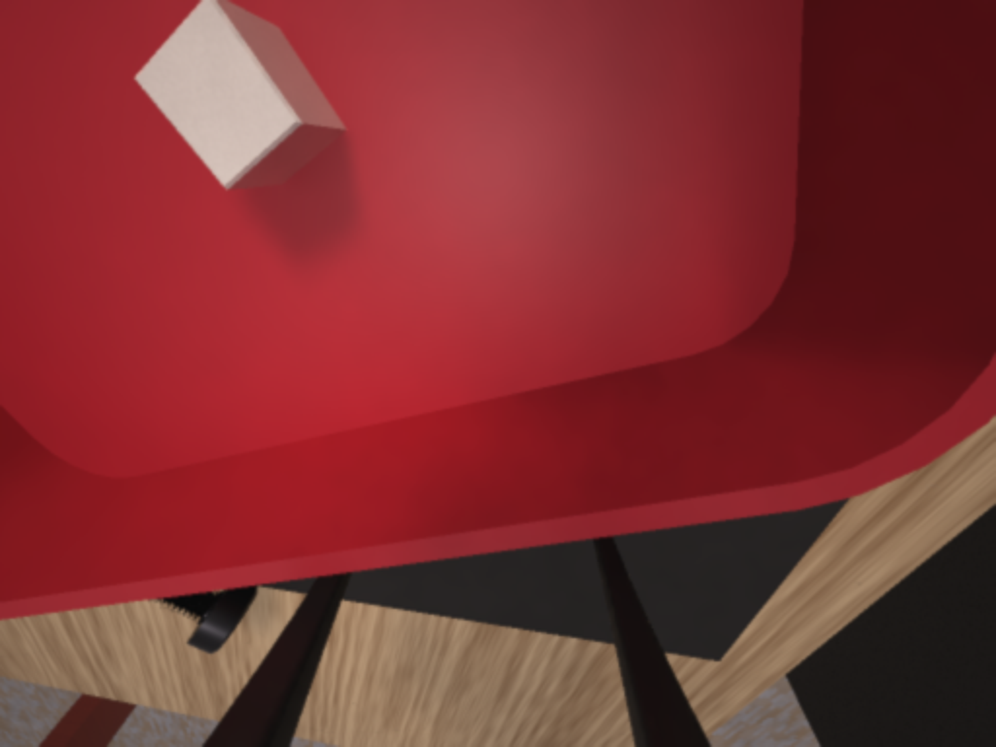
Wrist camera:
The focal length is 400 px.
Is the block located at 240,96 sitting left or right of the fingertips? Left
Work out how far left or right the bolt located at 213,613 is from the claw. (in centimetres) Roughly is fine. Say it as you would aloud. Left: twelve centimetres
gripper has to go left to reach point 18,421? Yes
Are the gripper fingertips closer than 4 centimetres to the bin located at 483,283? No
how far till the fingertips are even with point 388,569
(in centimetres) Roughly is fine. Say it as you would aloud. One centimetre
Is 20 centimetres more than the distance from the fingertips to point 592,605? Yes
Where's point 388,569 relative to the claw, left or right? Left
